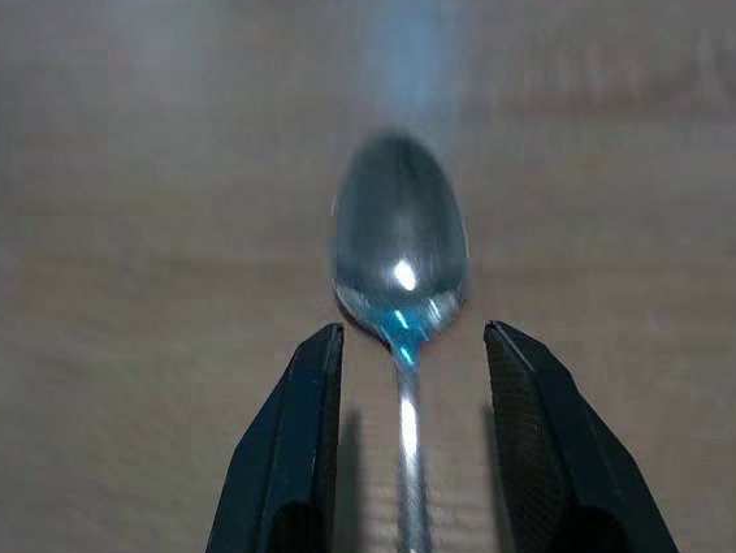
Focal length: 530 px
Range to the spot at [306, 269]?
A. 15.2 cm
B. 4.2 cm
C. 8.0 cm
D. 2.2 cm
A
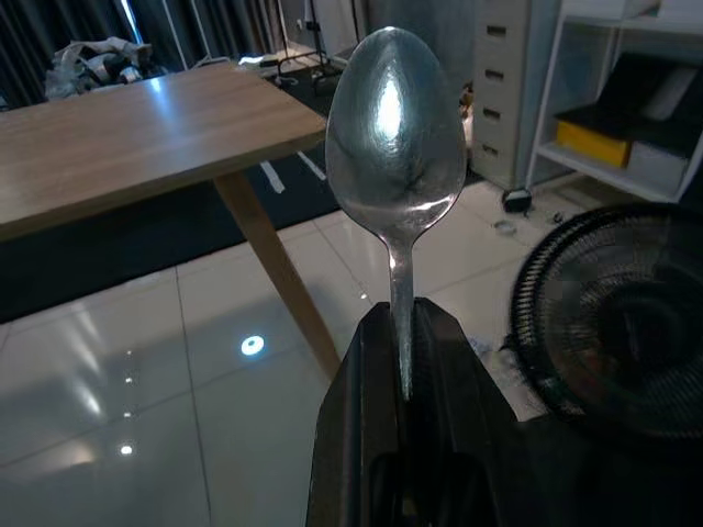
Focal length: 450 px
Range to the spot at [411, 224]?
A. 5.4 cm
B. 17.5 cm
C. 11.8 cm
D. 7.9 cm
C
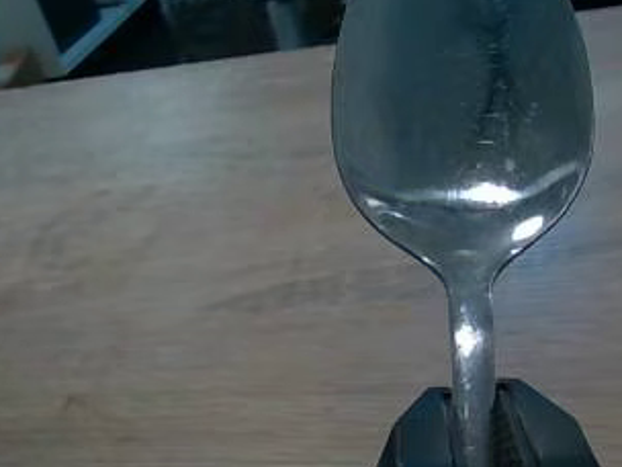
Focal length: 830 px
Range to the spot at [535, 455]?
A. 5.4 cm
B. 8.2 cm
B
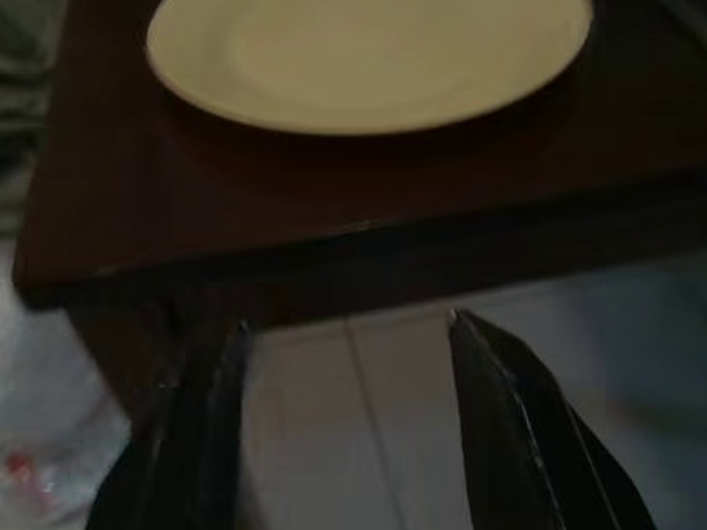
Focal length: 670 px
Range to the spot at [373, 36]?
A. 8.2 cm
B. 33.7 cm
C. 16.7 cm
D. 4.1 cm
B
